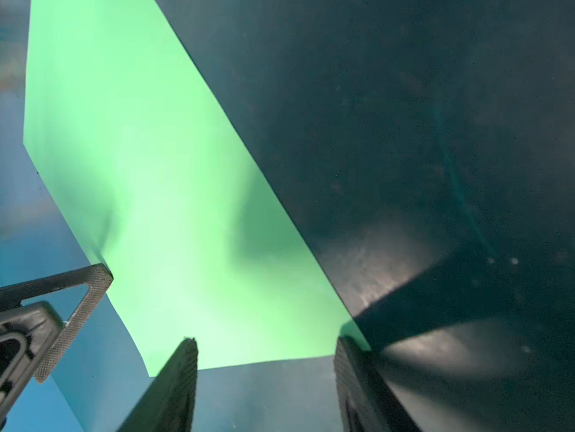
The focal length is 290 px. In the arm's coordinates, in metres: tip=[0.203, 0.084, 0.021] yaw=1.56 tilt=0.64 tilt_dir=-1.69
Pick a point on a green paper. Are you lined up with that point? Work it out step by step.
Green paper: at (172, 210)
Where the gripper would land if it went straight down: (285, 324)
Gap right in the image: about -0.055 m
Gap up in the image: about 0.026 m
Image right, in the arm's axes = (cos(yaw), sin(yaw)) = (cos(1.56), sin(1.56)) = (0.011, 1.000)
Image up, in the arm's axes = (-sin(yaw), cos(yaw)) = (-1.000, 0.011)
Move = gap right * image right + gap up * image up = -0.055 * (0.011, 1.000) + 0.026 * (-1.000, 0.011) = (-0.027, -0.055) m
Goal = tip + move = (0.203, 0.084) + (-0.027, -0.055) = (0.176, 0.029) m
Distance to move = sqrt((-0.027)^2 + (-0.055)^2) = 0.061 m
Lined up (within 0.02 m)? 0.061 >= 0.02, so no
